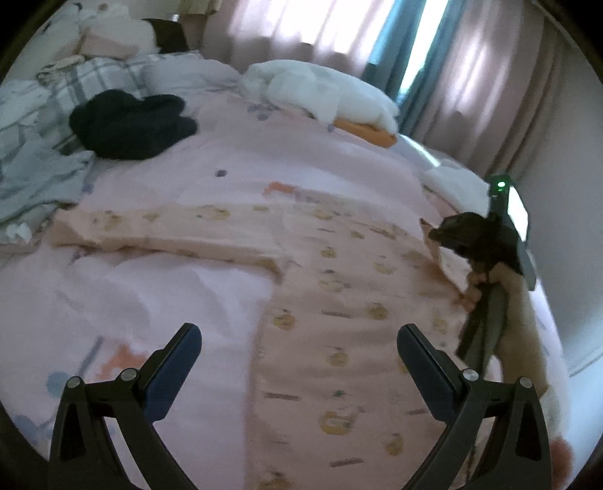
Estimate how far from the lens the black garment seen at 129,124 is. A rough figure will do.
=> approx. 32 cm
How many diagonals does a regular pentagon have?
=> A regular pentagon has five diagonals.
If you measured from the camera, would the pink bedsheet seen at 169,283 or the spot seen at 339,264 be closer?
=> the pink bedsheet
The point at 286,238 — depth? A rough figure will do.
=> approx. 32 cm
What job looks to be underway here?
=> folding clothes
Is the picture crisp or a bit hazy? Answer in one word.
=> hazy
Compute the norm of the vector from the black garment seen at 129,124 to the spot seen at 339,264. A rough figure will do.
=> approx. 51 cm
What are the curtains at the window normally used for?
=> blocking light and giving privacy
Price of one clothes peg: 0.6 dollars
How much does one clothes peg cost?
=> One clothes peg costs 0.6 dollars.
